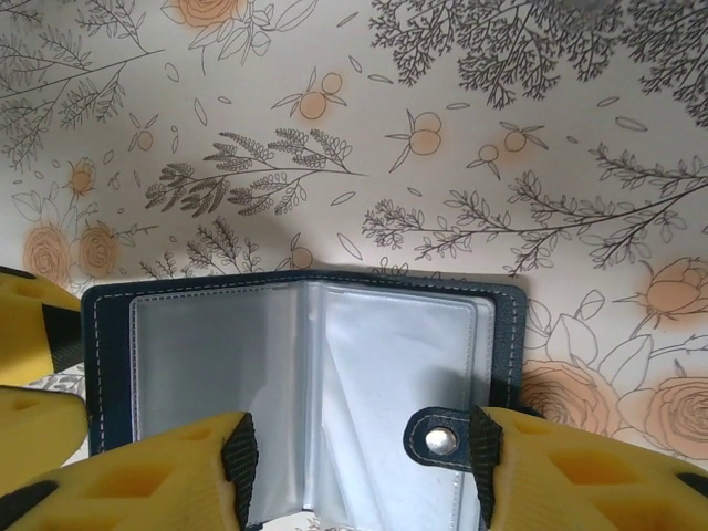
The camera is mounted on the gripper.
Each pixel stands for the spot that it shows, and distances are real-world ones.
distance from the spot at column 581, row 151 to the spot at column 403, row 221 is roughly 62 mm
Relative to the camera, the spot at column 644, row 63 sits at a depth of 127 mm.
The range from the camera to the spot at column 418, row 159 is 155 mm.
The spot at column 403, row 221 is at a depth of 159 mm.
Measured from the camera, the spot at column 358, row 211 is 165 mm away.
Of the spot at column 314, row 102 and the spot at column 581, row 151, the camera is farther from the spot at column 314, row 102.
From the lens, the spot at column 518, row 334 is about 144 mm away.
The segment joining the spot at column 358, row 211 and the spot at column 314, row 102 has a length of 47 mm.
